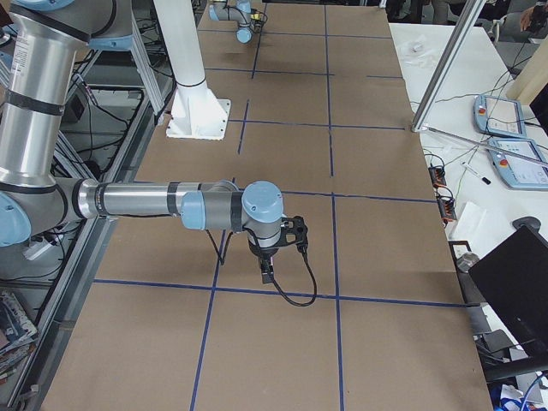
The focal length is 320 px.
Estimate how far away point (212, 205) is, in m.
0.593
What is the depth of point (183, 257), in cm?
108.6
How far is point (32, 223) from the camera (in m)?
0.596
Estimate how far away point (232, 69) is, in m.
1.718
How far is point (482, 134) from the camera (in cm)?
157.1
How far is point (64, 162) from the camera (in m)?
1.730
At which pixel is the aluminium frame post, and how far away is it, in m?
(469, 14), 1.015 m
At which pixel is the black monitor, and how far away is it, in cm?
(514, 275), 82.3 cm
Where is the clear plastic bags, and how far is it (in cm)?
(416, 54), 195.3 cm
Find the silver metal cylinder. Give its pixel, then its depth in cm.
(464, 263), 108.0 cm
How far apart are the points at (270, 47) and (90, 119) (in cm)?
169.5
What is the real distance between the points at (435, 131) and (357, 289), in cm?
101.0
